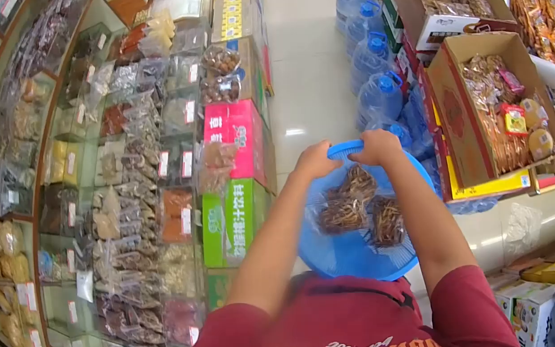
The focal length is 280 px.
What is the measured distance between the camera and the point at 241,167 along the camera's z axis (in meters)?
0.983

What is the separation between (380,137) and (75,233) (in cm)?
109.6

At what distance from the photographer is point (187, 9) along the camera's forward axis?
1.202m

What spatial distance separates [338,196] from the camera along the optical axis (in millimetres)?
698

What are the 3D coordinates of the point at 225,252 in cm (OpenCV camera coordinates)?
(-18.0, 27.8, 92.5)

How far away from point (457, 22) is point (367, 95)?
25.95 inches

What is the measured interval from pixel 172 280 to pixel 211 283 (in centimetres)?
14.9

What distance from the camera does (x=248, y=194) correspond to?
958 mm

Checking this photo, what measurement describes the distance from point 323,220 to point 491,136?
0.636 metres

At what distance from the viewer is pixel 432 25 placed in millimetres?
701

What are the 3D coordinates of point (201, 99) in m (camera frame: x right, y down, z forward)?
(-0.304, -0.290, 1.034)

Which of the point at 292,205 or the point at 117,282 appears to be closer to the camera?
the point at 292,205

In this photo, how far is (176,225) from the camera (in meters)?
0.925

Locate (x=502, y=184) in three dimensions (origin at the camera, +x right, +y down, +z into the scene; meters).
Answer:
(0.856, 0.060, 0.789)

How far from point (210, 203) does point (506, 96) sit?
1.163 m

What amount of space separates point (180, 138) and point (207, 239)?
0.402 metres

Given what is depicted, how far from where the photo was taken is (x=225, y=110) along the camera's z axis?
3.454ft

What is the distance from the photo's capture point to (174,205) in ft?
3.123

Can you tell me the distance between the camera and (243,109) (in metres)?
1.046
